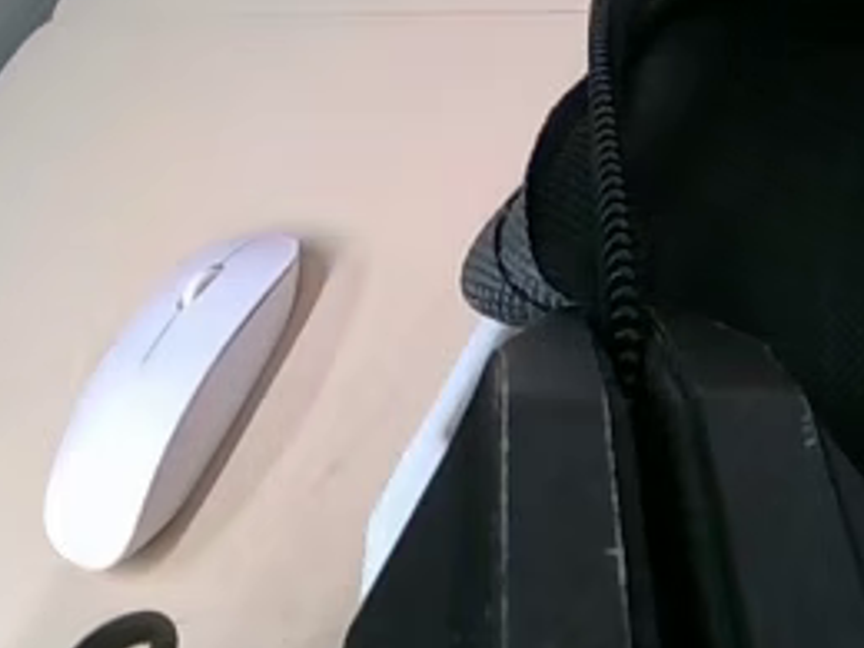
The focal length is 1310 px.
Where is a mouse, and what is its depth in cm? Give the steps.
Location: (171, 397)
Edges: (67, 560), (264, 233)
Span in pixels = √((264 - 67)² + (560 - 233)²) = 382 px
Real span ≈ 10.9 cm
Distance = focal length · real span / span in pixels = 1310 · 10.9 / 382 = 37.4 cm
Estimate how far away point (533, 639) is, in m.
0.06
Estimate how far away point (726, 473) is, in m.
0.07
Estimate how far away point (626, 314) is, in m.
0.09
